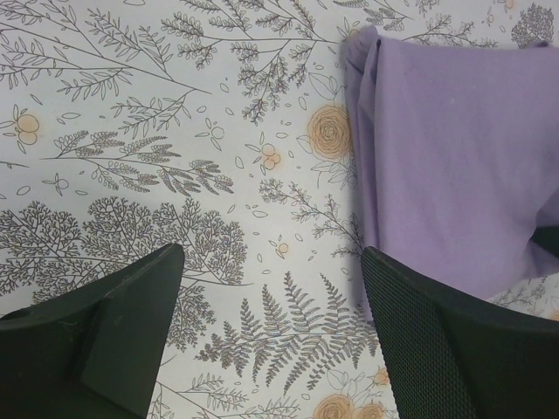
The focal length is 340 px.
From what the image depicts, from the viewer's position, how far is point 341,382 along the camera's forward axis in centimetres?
29.0

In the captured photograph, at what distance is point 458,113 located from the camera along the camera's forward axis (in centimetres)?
26.4

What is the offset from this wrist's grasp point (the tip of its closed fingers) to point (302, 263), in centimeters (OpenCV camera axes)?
(2.4, 2.0, 11.1)

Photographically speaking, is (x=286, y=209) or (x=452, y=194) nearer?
(x=286, y=209)

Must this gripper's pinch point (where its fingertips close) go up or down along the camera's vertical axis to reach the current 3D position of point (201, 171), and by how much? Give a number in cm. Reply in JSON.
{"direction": "up", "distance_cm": 4.5}

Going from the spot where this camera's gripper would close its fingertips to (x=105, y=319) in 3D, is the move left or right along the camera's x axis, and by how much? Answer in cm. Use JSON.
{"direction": "left", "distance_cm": 4.0}

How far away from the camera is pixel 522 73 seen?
28.6 cm

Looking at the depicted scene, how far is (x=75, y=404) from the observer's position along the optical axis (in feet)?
0.241

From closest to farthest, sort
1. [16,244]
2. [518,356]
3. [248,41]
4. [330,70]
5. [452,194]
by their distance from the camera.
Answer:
1. [518,356]
2. [16,244]
3. [248,41]
4. [330,70]
5. [452,194]

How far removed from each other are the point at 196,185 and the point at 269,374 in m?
0.156

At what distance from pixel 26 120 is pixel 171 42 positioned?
93 mm

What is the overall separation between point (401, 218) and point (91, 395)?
21.9 centimetres

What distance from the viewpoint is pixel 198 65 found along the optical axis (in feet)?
0.704

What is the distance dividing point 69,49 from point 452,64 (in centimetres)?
26.1

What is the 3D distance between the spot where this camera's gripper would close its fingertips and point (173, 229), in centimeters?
9.8

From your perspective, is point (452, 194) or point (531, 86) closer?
point (452, 194)

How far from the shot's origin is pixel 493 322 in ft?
0.227

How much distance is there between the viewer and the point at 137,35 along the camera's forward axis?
0.200m

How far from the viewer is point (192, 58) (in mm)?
213

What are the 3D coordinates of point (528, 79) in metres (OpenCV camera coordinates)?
(0.219, -0.114, 0.290)

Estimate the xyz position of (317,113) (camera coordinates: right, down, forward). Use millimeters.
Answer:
(32, -72, 247)

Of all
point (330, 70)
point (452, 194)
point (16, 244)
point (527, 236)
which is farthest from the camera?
point (527, 236)

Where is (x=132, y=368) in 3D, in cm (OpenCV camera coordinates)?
(-4.1, 4.6, 10.0)

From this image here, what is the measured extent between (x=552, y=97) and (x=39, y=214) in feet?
1.360

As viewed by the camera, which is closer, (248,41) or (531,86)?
(248,41)

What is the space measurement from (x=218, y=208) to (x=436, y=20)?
23.0cm

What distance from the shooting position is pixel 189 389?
242 mm
